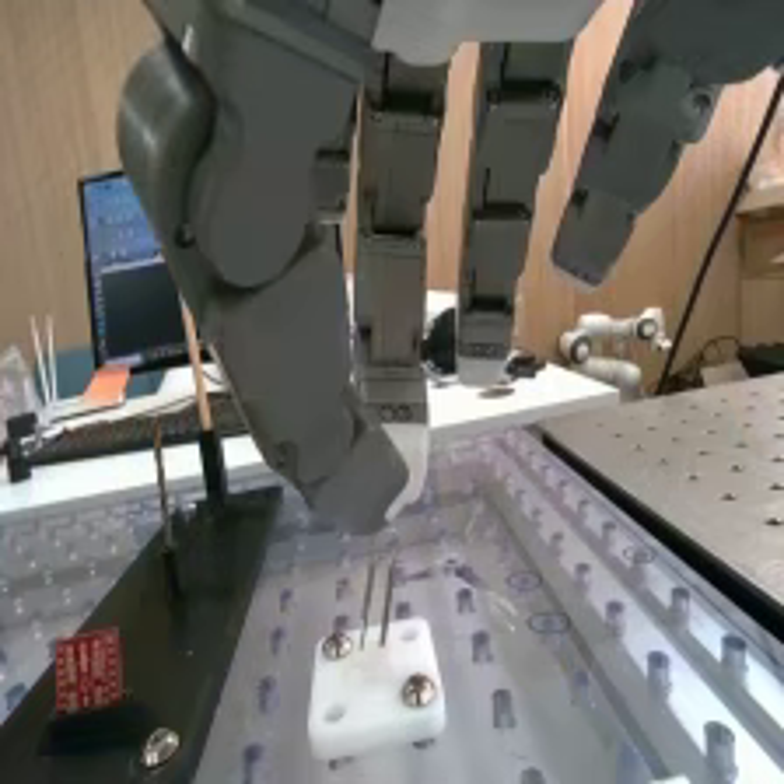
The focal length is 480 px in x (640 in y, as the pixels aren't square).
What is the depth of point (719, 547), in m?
0.196
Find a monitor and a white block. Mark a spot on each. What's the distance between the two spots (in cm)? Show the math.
Monitor: at (131, 292), depth ≈ 98.9 cm
White block: at (358, 705), depth ≈ 13.9 cm
Offset in the image plane ≈ 58.4 cm
Depth offset = 98.9 − 13.9 = 85.0 cm
Total distance = √(offset in the image plane² + depth offset²) = √(58.4² + 85.0²) = 103.1 cm
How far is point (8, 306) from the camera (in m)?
2.554
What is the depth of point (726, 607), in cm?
16.3
